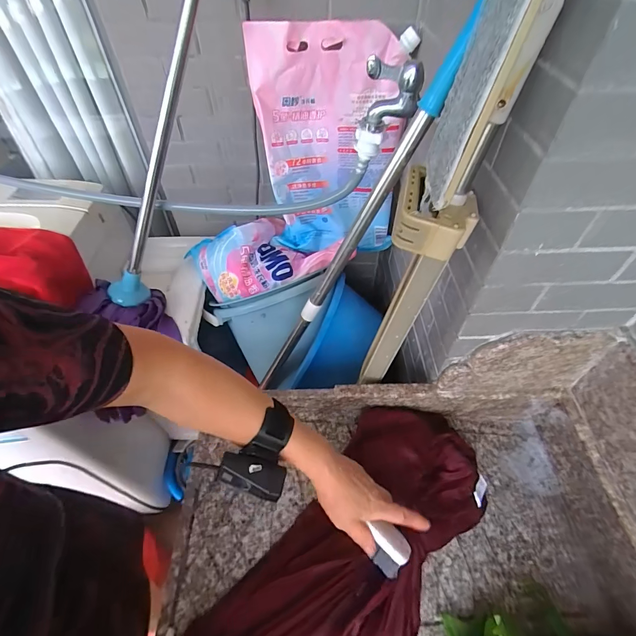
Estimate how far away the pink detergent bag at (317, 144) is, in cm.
70.2
